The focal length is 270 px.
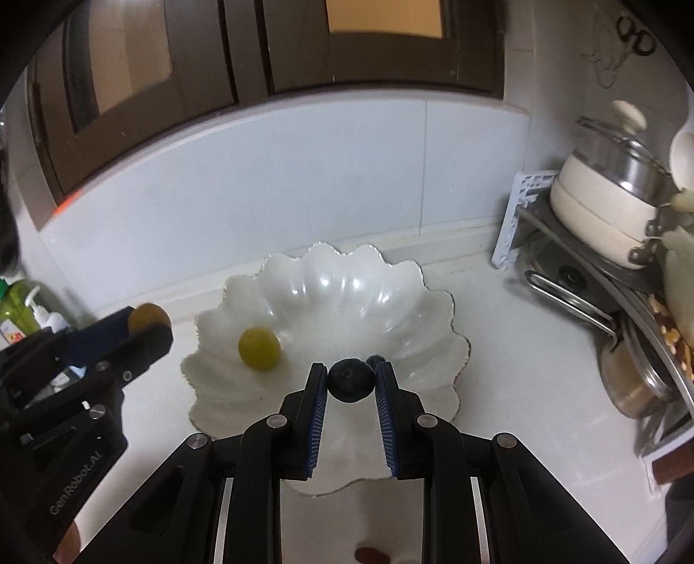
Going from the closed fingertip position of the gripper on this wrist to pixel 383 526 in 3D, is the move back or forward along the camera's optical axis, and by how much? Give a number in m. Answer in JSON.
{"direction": "forward", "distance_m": 0.044}

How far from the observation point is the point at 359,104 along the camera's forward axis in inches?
9.10

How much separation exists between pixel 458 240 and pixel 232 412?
38.1cm

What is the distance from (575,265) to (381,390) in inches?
17.39

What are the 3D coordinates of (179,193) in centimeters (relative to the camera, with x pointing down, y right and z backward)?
(-12.1, -19.9, -24.7)

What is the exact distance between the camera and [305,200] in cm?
30.2

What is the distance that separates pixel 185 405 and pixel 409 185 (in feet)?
1.301

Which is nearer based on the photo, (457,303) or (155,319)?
(155,319)

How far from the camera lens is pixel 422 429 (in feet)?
0.237

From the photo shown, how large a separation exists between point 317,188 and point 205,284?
205mm

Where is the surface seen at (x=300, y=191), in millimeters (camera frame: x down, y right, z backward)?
(-125, -59, -292)

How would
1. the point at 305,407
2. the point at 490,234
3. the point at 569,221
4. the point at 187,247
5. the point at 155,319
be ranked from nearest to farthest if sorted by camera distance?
the point at 305,407, the point at 155,319, the point at 569,221, the point at 187,247, the point at 490,234

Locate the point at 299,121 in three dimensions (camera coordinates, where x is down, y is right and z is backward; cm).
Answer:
(-18.4, -5.4, -23.2)

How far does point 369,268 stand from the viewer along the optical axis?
12.86 inches

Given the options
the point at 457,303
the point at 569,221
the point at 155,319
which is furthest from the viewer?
the point at 457,303

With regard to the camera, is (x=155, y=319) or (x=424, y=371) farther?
(x=424, y=371)

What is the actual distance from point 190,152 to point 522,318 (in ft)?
1.512

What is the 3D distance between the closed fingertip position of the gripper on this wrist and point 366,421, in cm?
13.8

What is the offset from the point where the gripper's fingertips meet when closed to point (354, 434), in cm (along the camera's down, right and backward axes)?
(9.3, 0.2, -10.2)

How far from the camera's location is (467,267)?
392 millimetres

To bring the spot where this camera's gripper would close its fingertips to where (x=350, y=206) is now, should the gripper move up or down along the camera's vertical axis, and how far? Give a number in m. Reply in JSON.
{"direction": "up", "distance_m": 0.152}

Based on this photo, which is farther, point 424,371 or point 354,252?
point 354,252

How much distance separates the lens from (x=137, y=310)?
0.371 feet

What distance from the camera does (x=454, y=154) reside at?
295mm

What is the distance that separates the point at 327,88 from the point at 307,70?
3.7 centimetres

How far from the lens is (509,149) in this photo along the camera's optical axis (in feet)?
0.974

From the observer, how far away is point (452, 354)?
0.230 meters
